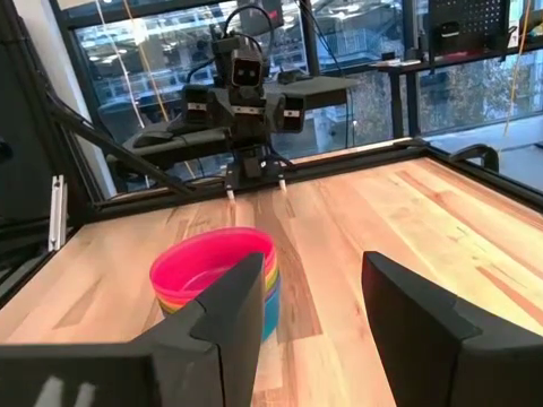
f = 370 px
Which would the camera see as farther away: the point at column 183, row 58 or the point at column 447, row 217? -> The point at column 183, row 58
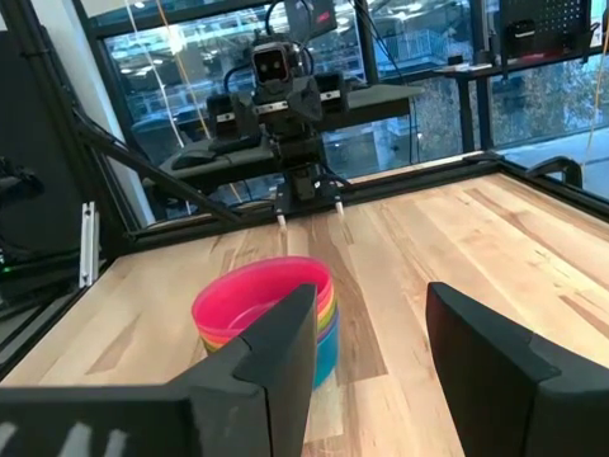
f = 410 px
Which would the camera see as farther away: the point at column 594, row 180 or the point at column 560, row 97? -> The point at column 560, row 97
